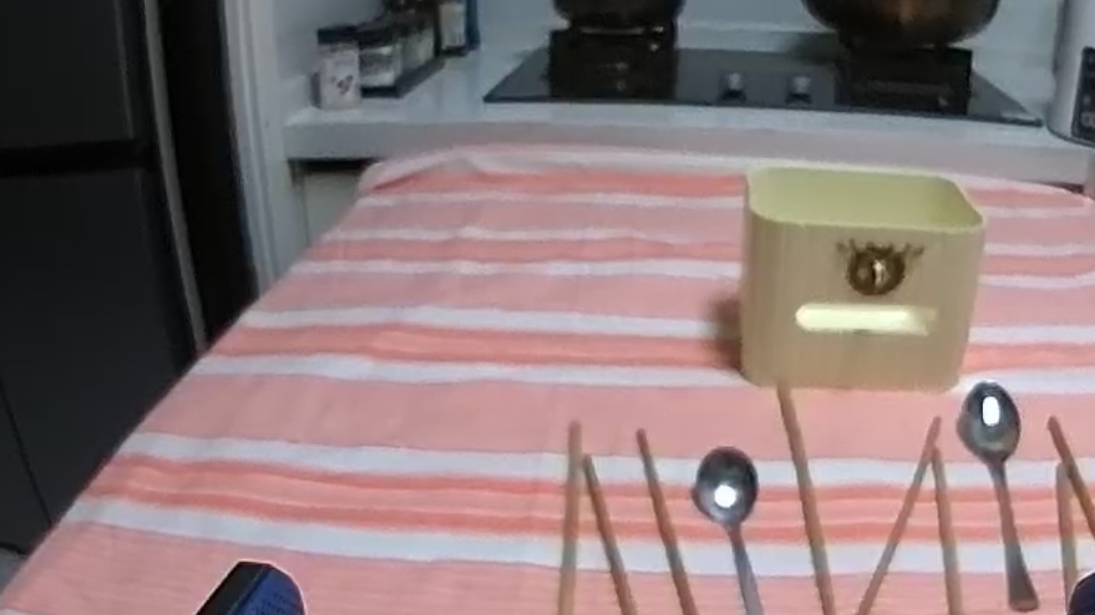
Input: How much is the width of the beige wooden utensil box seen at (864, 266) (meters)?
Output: 0.161 m
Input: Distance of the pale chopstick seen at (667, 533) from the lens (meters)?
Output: Roughly 0.488 m from the viewpoint.
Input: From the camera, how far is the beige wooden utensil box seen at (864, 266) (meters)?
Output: I'd estimate 0.591 m.
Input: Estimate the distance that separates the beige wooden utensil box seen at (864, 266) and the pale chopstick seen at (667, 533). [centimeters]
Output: About 22.3 cm.
